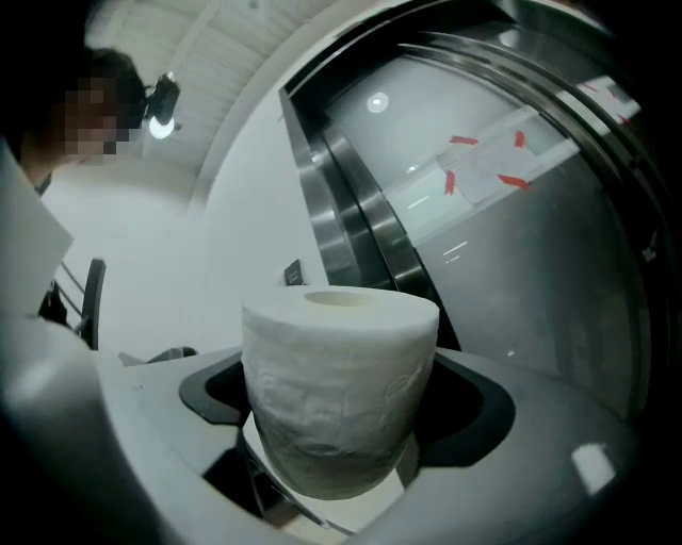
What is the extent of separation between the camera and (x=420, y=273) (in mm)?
446

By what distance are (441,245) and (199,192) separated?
197.57 inches

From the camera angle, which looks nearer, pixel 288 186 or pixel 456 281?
pixel 456 281

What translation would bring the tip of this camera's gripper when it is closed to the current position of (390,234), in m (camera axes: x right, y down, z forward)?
(0.171, -0.171, 0.408)

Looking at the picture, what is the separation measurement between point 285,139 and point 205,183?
434.1 centimetres

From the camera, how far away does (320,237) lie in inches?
15.48

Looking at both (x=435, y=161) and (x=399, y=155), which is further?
(x=399, y=155)

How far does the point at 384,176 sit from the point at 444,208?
267 mm

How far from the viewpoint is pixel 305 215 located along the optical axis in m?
0.516

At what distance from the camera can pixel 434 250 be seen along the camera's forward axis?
0.432 meters

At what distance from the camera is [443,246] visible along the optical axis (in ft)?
1.364

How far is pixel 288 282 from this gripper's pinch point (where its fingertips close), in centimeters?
43.8

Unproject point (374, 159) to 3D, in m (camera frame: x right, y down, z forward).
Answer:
(0.141, -0.468, 0.591)

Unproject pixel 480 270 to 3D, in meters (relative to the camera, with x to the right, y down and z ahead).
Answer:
(0.369, 0.002, 0.350)

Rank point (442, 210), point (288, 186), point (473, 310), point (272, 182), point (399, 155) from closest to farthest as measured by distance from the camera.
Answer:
point (473, 310)
point (442, 210)
point (399, 155)
point (288, 186)
point (272, 182)

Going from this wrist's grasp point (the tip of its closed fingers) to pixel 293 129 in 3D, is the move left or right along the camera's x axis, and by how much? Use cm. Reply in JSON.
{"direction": "left", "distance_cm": 22.0}

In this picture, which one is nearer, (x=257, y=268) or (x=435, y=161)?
(x=435, y=161)

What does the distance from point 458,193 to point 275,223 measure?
67.3 centimetres

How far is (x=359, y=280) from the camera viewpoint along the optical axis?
0.316 metres

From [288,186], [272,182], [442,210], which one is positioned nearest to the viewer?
[442,210]

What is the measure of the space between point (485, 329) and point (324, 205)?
1.757 ft

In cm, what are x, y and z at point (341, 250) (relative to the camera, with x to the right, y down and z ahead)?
(0.1, -4.3, 34.9)

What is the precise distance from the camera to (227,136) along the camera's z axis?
250.2 cm

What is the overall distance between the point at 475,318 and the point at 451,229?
0.258 m

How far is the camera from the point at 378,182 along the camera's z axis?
56.8cm

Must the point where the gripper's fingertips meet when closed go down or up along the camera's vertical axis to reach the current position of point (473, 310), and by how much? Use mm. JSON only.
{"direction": "down", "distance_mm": 54}

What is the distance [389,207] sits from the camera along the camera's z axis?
524 mm
